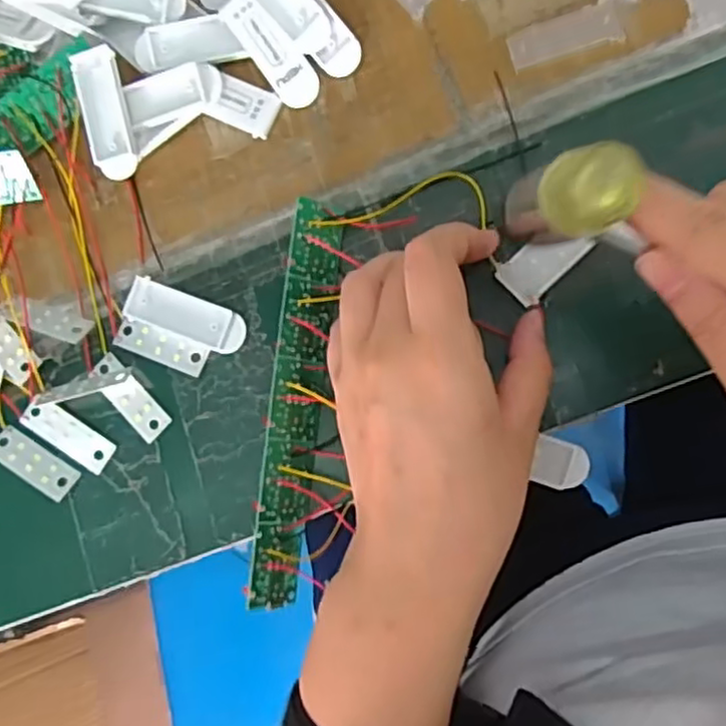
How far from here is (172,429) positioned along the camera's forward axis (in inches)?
12.79

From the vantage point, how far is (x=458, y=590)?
23.9 cm

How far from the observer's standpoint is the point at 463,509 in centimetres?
24.1

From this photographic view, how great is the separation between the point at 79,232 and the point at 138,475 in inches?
4.73

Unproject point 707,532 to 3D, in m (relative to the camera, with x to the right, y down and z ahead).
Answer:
(0.179, 0.088, 0.362)

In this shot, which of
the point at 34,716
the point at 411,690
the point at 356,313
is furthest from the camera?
the point at 34,716

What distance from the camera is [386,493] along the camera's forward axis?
0.822 ft

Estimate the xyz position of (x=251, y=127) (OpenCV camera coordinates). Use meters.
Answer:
(-0.052, -0.109, 0.324)

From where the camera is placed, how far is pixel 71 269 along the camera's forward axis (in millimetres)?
335

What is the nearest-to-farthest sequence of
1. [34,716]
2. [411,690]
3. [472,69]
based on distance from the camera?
1. [411,690]
2. [472,69]
3. [34,716]

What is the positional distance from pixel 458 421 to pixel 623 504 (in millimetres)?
335

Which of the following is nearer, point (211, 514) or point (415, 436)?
point (415, 436)

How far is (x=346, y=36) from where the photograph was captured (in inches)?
12.43

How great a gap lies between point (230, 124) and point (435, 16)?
0.350 feet

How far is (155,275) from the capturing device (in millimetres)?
330

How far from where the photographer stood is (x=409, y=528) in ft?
0.800

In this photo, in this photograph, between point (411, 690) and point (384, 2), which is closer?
point (411, 690)

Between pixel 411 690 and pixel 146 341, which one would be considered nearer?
pixel 411 690

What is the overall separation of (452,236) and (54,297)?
19.8cm

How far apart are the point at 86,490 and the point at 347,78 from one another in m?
0.228

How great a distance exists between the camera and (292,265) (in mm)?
300

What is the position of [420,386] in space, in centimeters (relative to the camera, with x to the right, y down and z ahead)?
(2.0, 0.8, 24.3)

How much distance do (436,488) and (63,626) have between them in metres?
0.733
